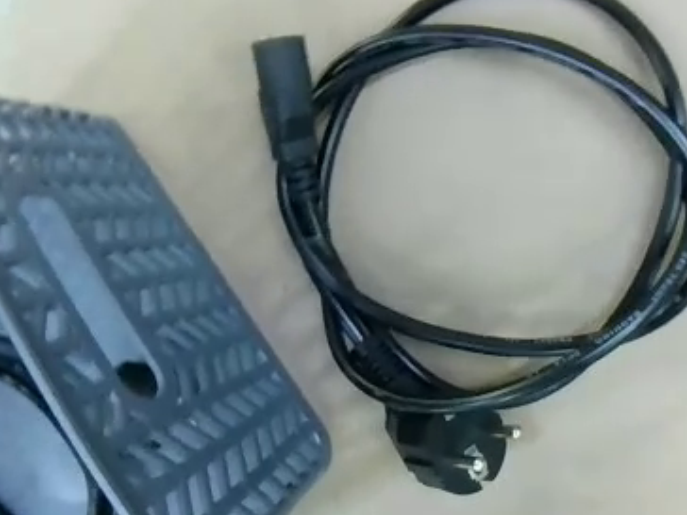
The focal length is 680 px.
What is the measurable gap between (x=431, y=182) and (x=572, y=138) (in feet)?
0.182

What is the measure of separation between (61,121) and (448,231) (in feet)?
0.540

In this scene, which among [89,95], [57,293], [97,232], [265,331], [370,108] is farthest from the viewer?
[89,95]

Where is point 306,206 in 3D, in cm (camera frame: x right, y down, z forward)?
(-1.4, -1.9, 25.3)

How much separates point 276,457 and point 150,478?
68mm

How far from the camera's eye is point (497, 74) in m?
0.243

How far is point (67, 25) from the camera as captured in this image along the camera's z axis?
31.7 cm

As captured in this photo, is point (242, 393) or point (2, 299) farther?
point (242, 393)

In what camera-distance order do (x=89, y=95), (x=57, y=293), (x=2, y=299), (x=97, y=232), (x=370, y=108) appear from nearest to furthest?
(x=2, y=299) → (x=57, y=293) → (x=97, y=232) → (x=370, y=108) → (x=89, y=95)

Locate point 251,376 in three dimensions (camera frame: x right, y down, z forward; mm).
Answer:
(-36, 46, 265)

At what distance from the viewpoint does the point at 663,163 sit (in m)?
0.224

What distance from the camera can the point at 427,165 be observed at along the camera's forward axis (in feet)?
0.840

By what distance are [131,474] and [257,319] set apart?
118mm

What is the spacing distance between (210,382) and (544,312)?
0.408 ft

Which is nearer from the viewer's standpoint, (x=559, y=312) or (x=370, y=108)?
(x=559, y=312)

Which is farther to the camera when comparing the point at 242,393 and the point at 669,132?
the point at 242,393

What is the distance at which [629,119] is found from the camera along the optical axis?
227 mm

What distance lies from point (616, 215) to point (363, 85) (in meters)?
0.108

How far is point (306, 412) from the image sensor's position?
10.99 inches

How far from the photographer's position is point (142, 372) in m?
0.232

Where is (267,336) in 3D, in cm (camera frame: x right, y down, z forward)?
(-3.3, 3.3, 28.8)

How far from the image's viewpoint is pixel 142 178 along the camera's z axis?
0.291 metres

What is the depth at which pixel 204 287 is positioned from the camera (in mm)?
275
